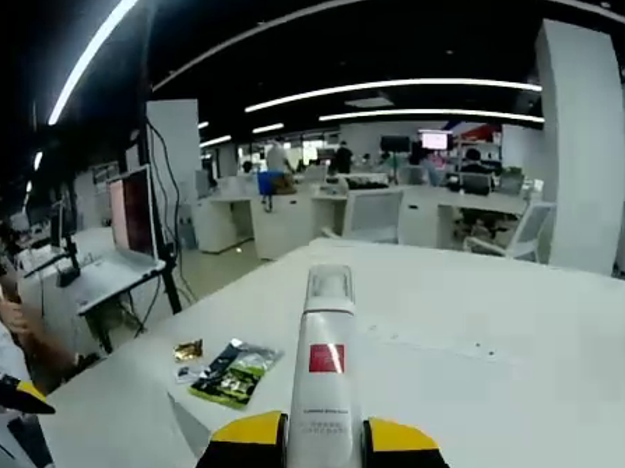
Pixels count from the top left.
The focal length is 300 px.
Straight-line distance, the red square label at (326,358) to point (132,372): 54.4 cm.
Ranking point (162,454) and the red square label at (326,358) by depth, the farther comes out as point (162,454).
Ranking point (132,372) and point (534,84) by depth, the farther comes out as point (534,84).
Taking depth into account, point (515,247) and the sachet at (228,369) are 171.5 cm apart.
